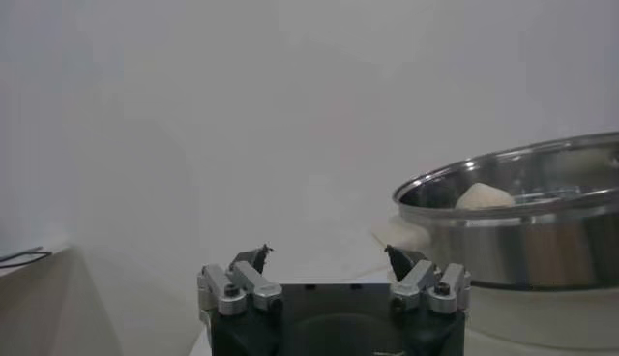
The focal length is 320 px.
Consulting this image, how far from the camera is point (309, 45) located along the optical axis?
0.685 m

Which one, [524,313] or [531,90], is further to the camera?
[531,90]

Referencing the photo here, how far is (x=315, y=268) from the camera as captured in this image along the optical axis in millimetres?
726

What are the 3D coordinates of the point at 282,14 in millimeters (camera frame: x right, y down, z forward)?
(-57, -360, 677)

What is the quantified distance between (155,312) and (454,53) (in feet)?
2.928

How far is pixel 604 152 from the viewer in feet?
1.345

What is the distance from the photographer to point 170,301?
0.723m

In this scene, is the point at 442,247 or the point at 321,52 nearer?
the point at 442,247

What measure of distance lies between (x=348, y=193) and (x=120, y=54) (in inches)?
22.51

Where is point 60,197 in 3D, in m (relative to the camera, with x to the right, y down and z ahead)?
(-0.547, 0.032, 0.693)

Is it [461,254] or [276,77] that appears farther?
[276,77]

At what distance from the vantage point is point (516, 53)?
28.05 inches

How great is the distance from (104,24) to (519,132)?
0.936m

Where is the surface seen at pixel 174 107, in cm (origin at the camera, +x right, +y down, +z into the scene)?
(-29.0, -16.2, 68.3)

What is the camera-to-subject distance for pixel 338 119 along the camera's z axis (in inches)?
27.59

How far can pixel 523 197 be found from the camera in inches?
18.04

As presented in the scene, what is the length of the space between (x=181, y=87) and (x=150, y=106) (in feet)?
0.258

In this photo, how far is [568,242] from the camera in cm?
23.5

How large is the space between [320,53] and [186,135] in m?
0.341

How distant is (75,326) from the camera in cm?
72.3

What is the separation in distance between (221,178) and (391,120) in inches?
15.55
